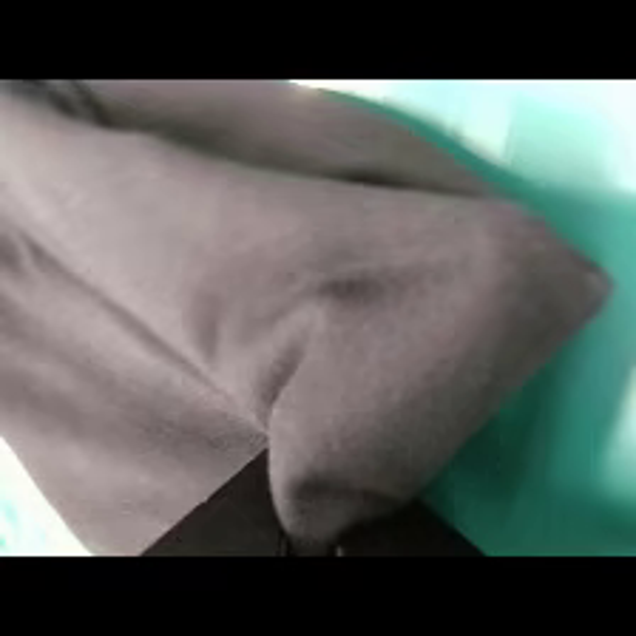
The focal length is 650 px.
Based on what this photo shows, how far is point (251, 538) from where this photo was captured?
0.108 meters

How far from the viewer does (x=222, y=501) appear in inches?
4.80

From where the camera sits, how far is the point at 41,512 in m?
0.372

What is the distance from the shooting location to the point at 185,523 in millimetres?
113

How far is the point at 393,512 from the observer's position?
0.384ft

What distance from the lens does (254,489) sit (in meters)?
0.127

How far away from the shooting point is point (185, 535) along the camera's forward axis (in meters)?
0.109
